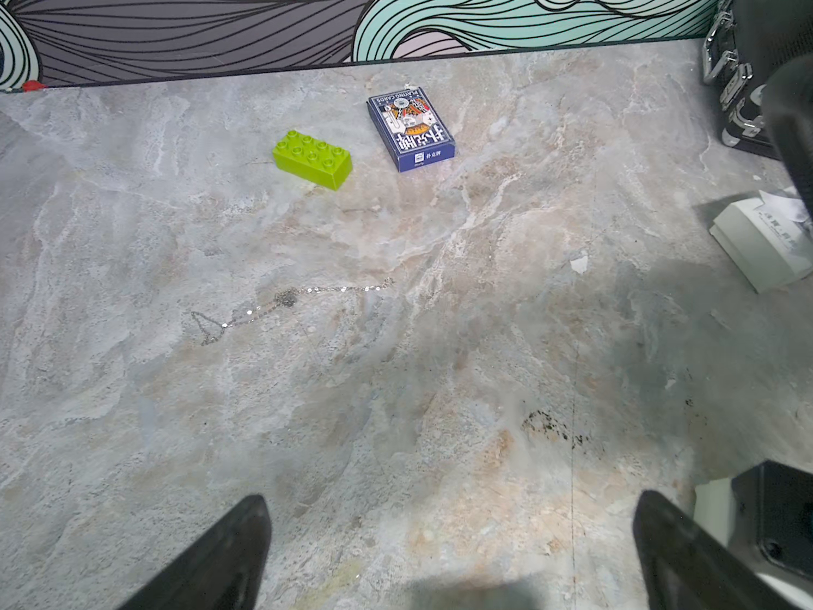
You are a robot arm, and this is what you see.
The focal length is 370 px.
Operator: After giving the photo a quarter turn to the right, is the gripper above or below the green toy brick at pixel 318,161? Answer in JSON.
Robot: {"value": "below"}
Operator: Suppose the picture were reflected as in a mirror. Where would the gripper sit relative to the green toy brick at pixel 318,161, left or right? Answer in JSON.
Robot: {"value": "left"}
